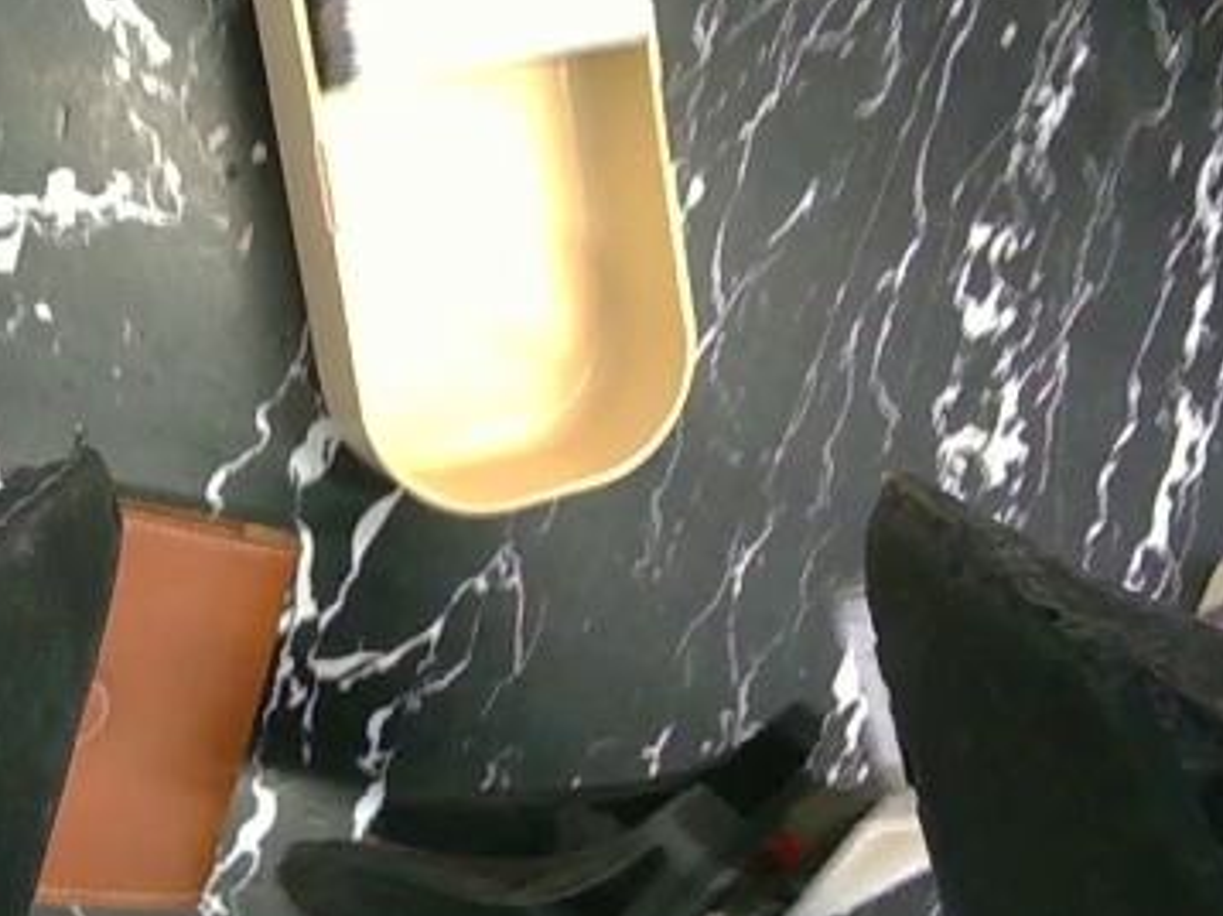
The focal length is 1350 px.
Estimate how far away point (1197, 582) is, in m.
0.553
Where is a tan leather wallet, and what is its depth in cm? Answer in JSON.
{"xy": [189, 644], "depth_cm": 35.7}
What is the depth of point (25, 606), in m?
0.121
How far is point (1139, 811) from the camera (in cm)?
8.3
